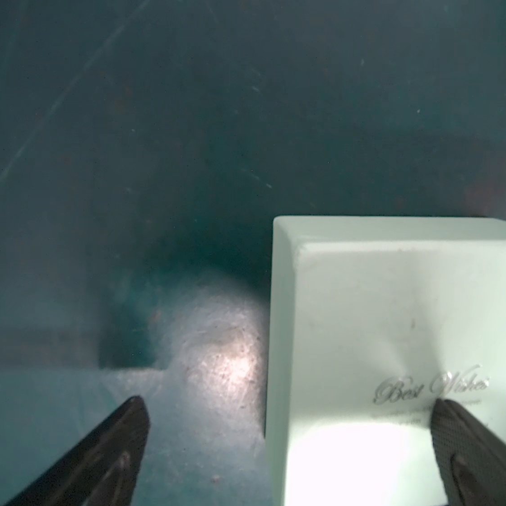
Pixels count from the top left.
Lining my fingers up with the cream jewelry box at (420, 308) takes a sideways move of 0.034 m to the right.
